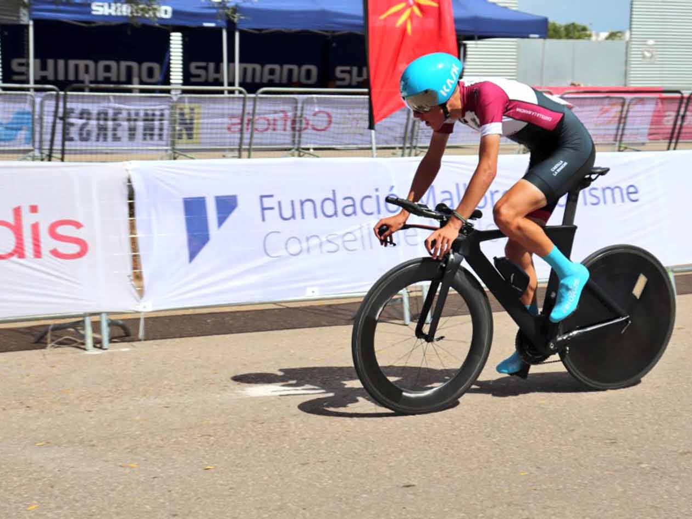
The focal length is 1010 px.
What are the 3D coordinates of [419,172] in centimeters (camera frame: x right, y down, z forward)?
(39, -47, 543)

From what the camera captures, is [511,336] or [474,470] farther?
[511,336]

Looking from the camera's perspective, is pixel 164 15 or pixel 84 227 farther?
pixel 164 15

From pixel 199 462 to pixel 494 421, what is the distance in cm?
152

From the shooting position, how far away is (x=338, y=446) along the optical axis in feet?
15.5

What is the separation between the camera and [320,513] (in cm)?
388

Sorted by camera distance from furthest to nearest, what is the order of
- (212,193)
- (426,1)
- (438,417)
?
(426,1), (212,193), (438,417)

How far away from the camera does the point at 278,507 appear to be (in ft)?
12.9

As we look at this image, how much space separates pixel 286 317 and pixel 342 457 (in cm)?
346

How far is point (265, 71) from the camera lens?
26.7 metres

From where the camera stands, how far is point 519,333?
5478 mm

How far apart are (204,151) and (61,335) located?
26.8 feet

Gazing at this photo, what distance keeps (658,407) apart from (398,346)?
141 centimetres

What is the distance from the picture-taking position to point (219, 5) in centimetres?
1934

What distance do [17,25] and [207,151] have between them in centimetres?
920

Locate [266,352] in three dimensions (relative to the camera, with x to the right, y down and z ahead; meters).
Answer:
(-0.53, 0.62, 6.80)

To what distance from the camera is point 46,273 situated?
22.9 feet

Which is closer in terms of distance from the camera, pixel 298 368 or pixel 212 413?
pixel 212 413

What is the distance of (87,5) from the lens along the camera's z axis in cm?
2018

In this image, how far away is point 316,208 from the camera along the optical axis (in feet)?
25.4

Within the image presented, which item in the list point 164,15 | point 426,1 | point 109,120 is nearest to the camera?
point 426,1

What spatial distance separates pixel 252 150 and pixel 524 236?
10717mm

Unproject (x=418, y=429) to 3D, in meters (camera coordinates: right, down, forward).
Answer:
(0.35, 0.84, 4.98)
